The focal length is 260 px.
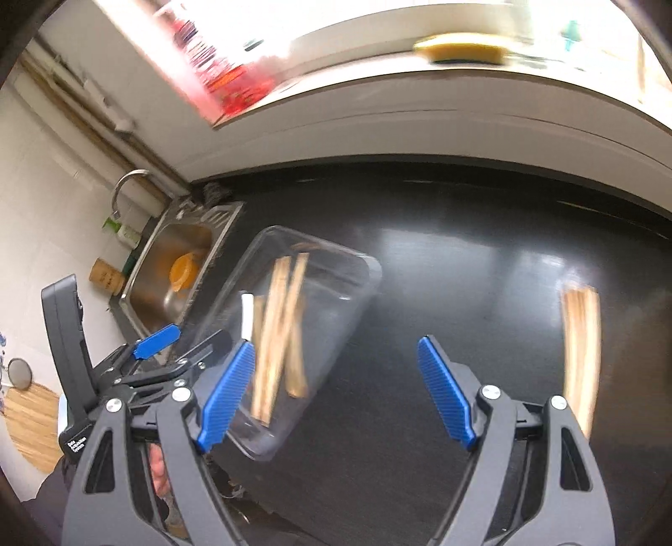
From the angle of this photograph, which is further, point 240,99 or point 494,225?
point 240,99

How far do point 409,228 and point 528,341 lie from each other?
20.8 cm

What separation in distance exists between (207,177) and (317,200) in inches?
16.36

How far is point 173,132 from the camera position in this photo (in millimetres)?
462

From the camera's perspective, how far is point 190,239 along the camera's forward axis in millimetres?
737

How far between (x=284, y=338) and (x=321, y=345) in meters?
0.05

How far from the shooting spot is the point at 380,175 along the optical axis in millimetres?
384

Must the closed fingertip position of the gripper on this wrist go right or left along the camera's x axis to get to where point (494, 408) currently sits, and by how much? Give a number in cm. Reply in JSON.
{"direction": "right", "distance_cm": 4.8}

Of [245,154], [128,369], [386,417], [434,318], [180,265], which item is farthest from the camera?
[180,265]

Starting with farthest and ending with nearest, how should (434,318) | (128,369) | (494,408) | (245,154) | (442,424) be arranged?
(245,154) → (434,318) → (442,424) → (128,369) → (494,408)

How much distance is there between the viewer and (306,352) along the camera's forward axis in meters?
0.31

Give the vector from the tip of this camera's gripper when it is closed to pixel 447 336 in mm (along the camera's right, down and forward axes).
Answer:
(116, 29, 124)

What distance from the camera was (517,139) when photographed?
0.747 ft

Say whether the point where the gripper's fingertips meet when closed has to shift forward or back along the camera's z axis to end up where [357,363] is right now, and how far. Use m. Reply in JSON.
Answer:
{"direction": "forward", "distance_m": 0.151}

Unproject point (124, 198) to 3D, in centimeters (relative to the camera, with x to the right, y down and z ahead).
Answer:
(-83.1, -29.7, 71.1)

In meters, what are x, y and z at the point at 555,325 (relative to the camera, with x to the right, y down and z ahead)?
(0.235, 0.054, 0.201)

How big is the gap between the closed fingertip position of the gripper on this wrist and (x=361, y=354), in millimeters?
166

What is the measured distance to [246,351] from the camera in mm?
107

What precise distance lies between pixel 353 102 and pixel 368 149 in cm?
8.8

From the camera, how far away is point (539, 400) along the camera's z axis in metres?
0.18

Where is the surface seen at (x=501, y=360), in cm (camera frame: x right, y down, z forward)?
(16.9, 8.8, 21.6)

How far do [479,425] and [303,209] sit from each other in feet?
1.38

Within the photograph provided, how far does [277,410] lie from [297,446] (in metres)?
0.05

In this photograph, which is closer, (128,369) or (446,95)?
(128,369)

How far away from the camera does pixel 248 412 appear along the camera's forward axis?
299 millimetres

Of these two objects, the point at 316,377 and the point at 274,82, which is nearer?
the point at 316,377

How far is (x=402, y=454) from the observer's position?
0.21 meters
